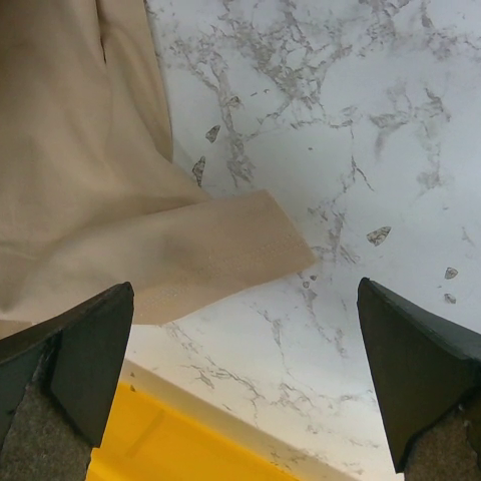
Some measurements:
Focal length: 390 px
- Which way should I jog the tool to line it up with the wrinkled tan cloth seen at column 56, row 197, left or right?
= left
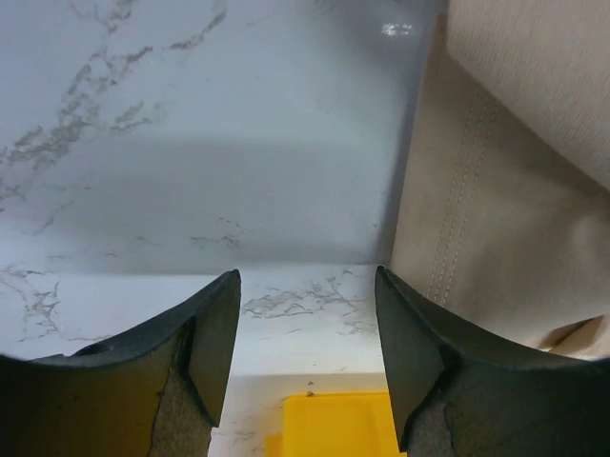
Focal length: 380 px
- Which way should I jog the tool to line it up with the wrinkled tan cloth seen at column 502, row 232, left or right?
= right
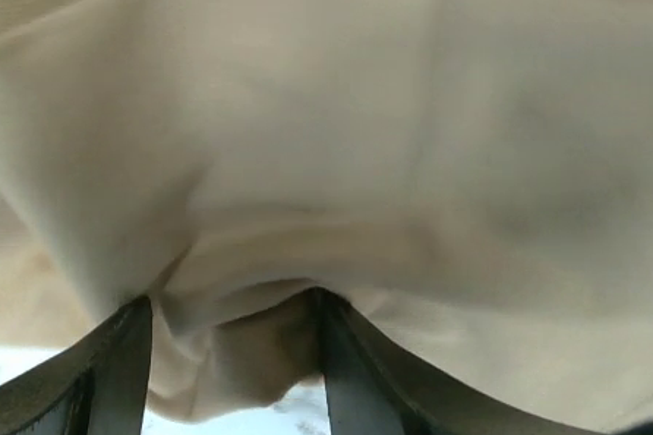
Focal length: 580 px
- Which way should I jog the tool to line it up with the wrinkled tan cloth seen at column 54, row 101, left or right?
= left
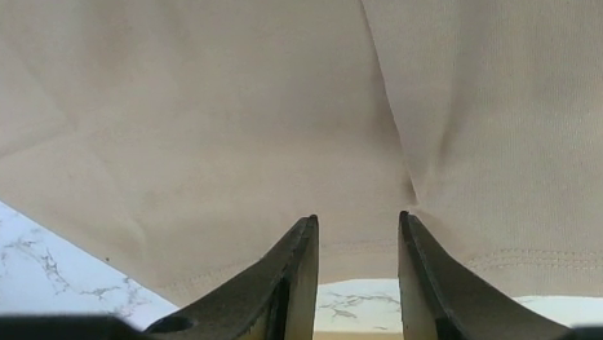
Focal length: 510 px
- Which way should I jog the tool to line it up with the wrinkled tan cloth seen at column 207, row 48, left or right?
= left
